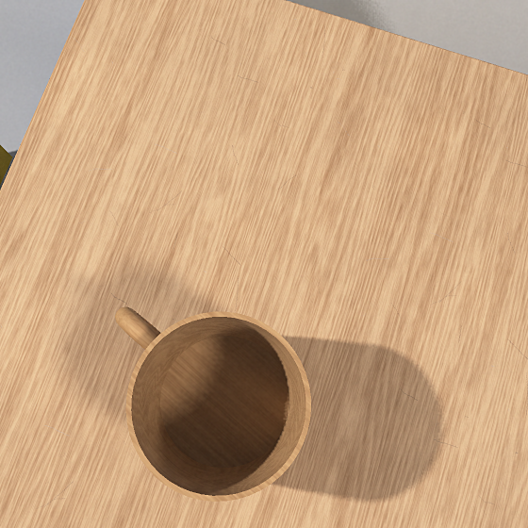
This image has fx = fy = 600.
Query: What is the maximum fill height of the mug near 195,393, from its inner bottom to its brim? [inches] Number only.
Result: 2.9
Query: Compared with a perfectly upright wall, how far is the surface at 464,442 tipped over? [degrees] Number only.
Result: 90
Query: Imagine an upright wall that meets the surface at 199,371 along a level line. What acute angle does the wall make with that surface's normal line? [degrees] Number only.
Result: 0
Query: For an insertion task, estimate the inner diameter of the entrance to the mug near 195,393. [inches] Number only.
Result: 3.1
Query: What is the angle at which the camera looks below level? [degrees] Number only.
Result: 78
